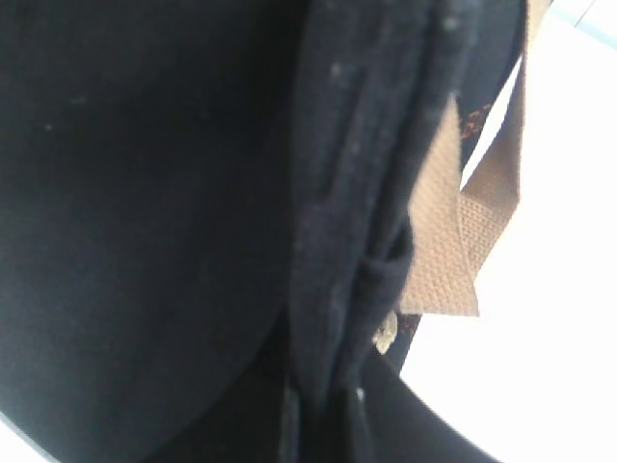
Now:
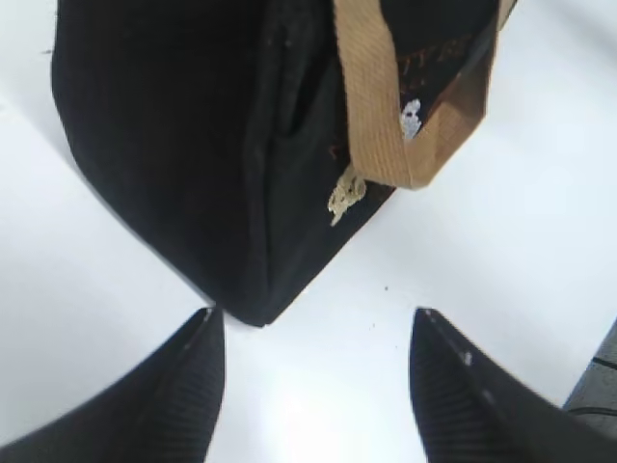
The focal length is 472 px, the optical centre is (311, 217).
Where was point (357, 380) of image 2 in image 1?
out of view
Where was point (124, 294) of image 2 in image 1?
out of view
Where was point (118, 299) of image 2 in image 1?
out of view
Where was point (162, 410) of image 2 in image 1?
on the gripper
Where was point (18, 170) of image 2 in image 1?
out of view
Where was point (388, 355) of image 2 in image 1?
out of view
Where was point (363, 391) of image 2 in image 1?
out of view
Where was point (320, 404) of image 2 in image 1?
out of view
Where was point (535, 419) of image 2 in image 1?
on the gripper
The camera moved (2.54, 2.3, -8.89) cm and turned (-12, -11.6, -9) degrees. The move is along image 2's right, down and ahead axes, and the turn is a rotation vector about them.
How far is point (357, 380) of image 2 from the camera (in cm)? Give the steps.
In image 1: out of view, so can't triangulate
Depth ~ 22.5 cm
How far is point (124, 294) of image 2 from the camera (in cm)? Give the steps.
In image 1: out of view, so can't triangulate
Depth ~ 21.4 cm
